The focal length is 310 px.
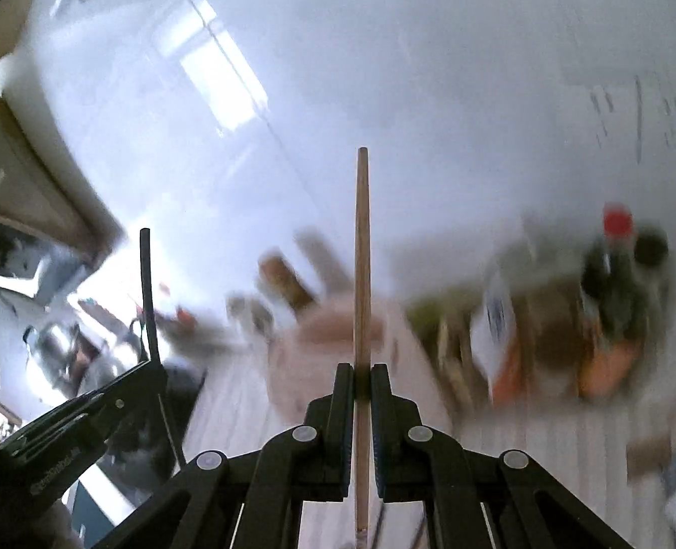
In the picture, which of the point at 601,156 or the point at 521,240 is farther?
the point at 521,240

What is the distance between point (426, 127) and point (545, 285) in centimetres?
19.5

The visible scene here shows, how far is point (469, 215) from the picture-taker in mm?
247

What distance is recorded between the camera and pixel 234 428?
1.613 feet

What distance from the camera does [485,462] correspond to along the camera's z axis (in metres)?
0.062

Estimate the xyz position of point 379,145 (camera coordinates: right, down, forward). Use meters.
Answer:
(0.031, -0.100, 0.223)

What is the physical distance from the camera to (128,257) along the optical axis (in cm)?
41.7

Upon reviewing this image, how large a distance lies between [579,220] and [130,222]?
523 millimetres

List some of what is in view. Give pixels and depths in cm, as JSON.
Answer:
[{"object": "wooden chopstick", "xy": [361, 262], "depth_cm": 12.3}]

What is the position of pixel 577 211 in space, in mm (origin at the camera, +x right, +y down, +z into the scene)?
(208, -59, 207)

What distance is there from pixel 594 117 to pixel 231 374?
68.5 centimetres

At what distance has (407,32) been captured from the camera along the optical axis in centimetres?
15.2

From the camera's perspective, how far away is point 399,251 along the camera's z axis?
29.7 cm

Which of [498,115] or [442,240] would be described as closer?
[498,115]

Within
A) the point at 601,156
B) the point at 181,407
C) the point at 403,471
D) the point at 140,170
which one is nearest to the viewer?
the point at 403,471

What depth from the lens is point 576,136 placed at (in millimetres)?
164

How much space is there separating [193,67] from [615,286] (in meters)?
0.423

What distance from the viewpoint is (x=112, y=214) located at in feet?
1.143
